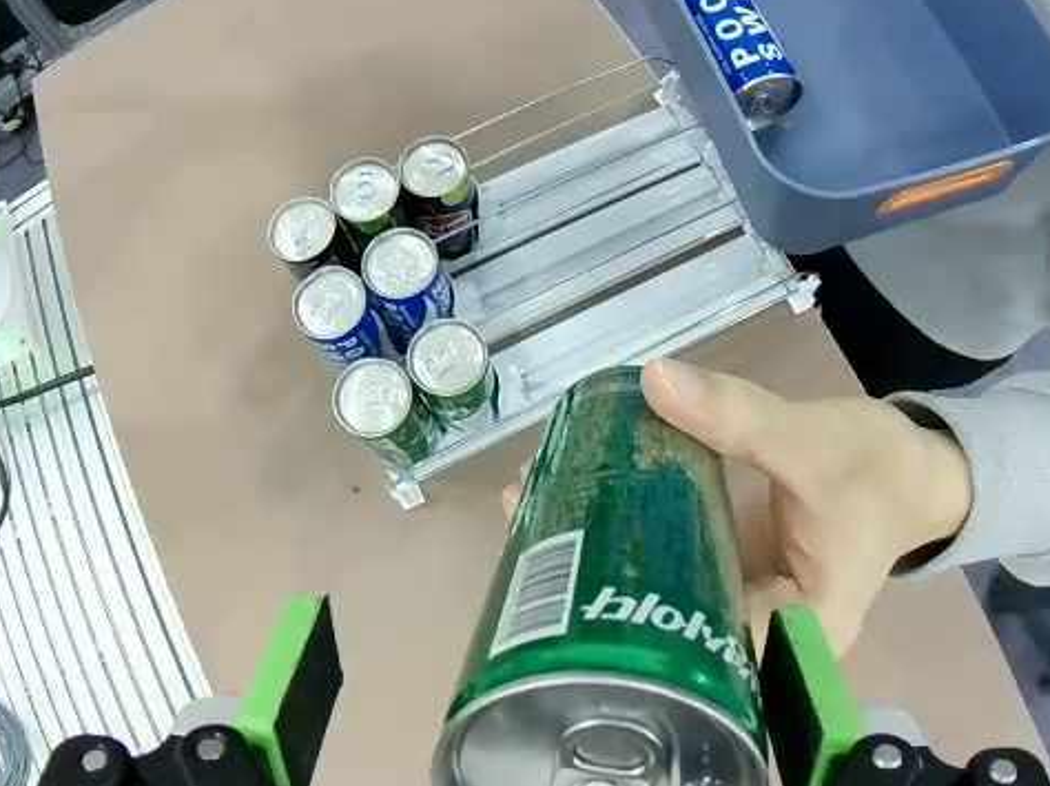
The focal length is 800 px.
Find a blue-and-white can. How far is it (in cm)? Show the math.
Position in the image: (413, 291)
Edge pixels: (376, 300), (441, 268)
Size in the image = √((441 - 376)² + (300 - 268)²) = 72 px
Real size ≈ 4.8 cm
Distance from the camera = focal length × real size / size in the image = 800 × 4.8 / 72 = 53.3 cm
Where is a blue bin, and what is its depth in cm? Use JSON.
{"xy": [940, 85], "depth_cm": 43.0}
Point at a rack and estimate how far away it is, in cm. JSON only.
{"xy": [619, 255], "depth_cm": 66.3}
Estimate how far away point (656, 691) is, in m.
0.10
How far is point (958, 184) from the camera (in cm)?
36.7
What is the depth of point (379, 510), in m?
0.63
